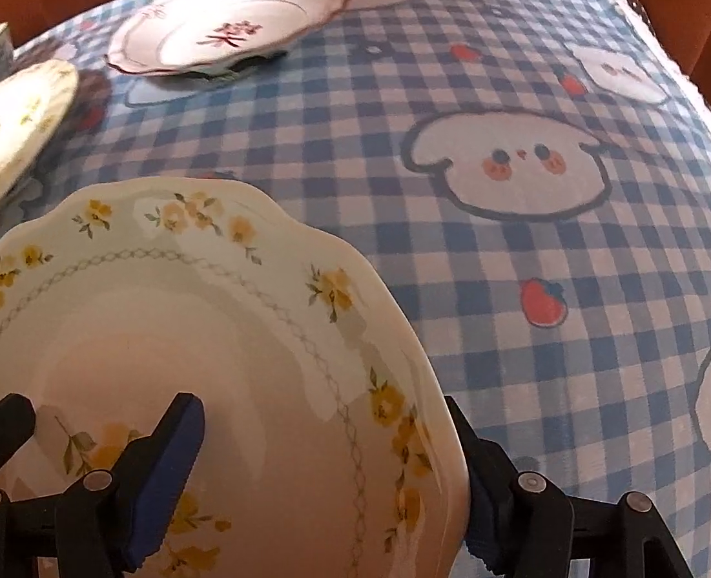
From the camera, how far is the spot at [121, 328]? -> 5.0 inches
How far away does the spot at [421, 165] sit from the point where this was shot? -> 7.2 inches
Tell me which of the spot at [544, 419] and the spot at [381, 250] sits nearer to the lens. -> the spot at [544, 419]
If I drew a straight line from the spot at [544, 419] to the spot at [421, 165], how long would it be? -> 4.9 inches
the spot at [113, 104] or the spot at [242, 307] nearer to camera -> the spot at [242, 307]
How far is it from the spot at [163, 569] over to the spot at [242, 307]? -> 3.8 inches
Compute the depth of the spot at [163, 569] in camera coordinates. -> 3.9 inches
